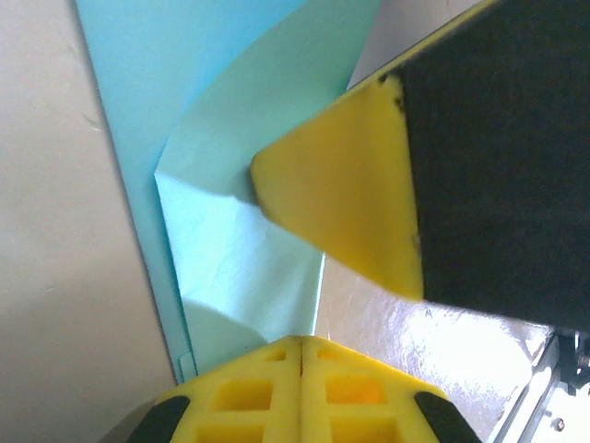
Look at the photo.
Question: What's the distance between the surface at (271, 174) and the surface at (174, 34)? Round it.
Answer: 3 centimeters

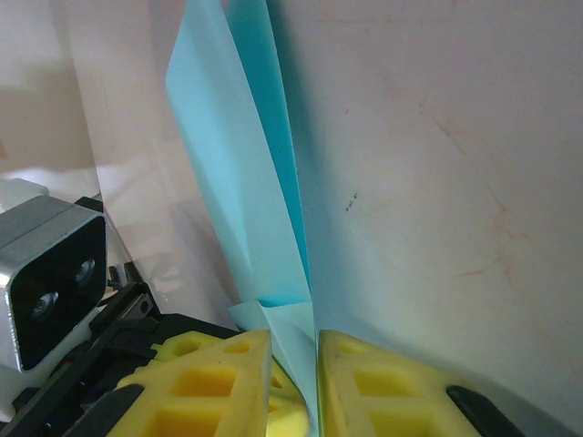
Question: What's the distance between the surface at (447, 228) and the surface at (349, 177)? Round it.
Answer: 3 centimeters

